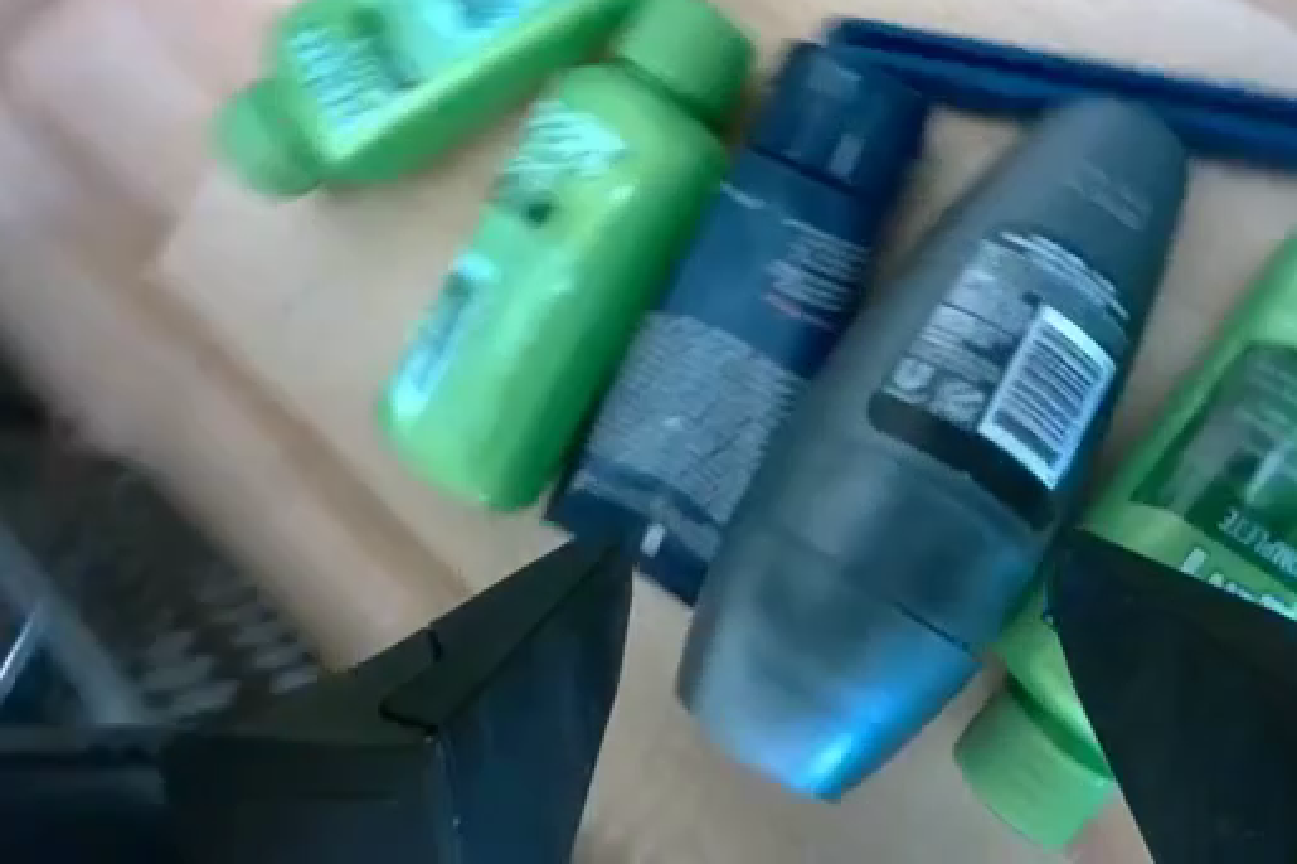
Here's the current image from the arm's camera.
### If you cropped inward from the right edge of this photo, which would be cut off first, the grey tube @ (x=963, y=437) or the dark blue tube @ (x=761, y=285)?
A. the dark blue tube
B. the grey tube
B.

### Ranking the objects by how close they appear to the image's bottom edge, closest first, does the dark blue tube @ (x=761, y=285) rank above the grey tube @ (x=963, y=437)?
A. yes
B. no
B.

### Should the camera swing right or left to carry the grey tube @ (x=963, y=437) away from the centre of the view?
A. left
B. right
A.

